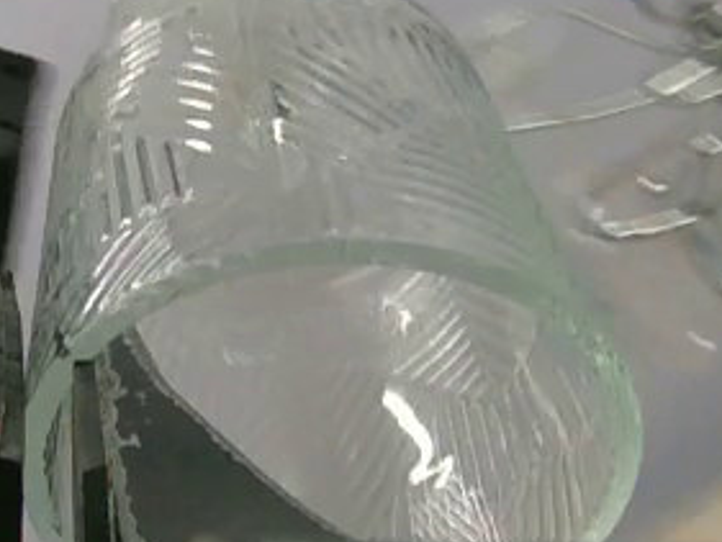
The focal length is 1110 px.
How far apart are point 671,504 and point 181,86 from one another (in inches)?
26.13

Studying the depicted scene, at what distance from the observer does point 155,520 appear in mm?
75

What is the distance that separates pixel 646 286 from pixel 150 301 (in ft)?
2.224

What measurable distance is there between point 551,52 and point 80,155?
58.9cm

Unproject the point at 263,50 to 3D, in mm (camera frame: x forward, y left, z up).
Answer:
(148, 13, 29)

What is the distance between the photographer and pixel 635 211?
747 millimetres

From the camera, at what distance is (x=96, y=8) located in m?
0.628

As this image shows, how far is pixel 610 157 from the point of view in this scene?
733mm

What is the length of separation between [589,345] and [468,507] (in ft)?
0.098

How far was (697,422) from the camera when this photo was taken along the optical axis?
802 millimetres

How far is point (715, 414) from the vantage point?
803mm

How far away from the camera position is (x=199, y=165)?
0.428ft

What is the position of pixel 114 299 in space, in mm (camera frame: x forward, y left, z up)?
(117, 26, -3)

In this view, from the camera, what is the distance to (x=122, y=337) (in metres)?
0.116

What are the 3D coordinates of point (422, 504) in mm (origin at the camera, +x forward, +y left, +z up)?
(158, -7, -31)

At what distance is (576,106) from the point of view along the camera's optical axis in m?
0.716
